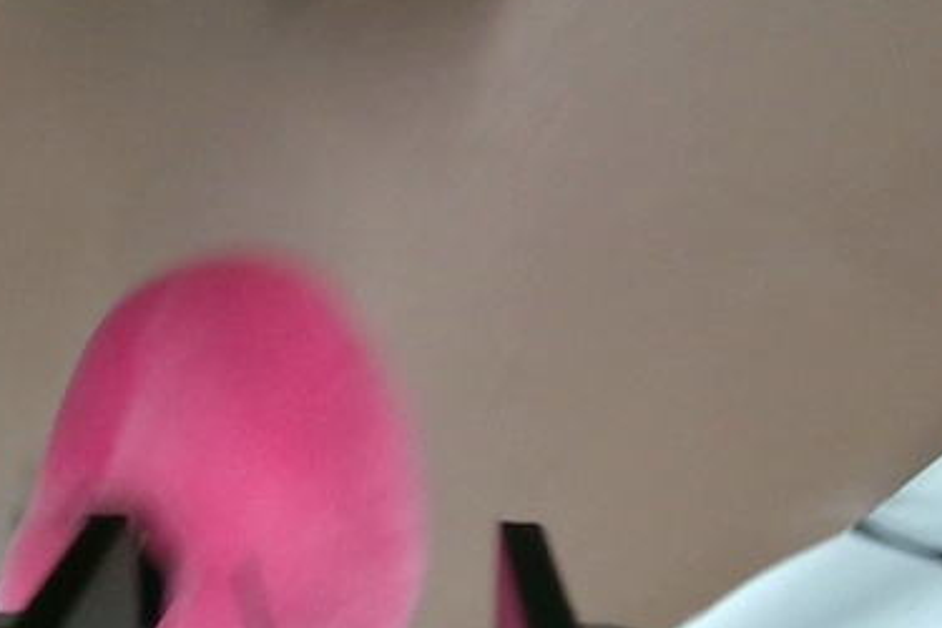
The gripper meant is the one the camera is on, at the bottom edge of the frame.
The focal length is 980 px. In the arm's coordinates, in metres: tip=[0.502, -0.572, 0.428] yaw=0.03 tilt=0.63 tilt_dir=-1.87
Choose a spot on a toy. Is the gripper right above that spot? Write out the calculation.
Toy: at (254, 468)
Where the gripper would land: (331, 544)
Gap right in the picture ≈ -0.015 m
Gap up in the picture ≈ 0.011 m
Picture right, in the arm's axes = (cos(yaw), sin(yaw)) = (cos(0.03), sin(0.03)) = (1.000, 0.030)
Picture up, in the arm's axes = (-sin(yaw), cos(yaw)) = (-0.030, 1.000)
Move = gap right × picture right + gap up × picture up = -0.015 × (1.000, 0.030) + 0.011 × (-0.030, 1.000) = (-0.015, 0.011) m
Goal = tip + move = (0.502, -0.572) + (-0.015, 0.011) = (0.487, -0.561) m
Length of the move = √((-0.015)² + 0.011²) = 0.019 m
Lined up (within 0.02 m)? 0.019 < 0.02, so yes
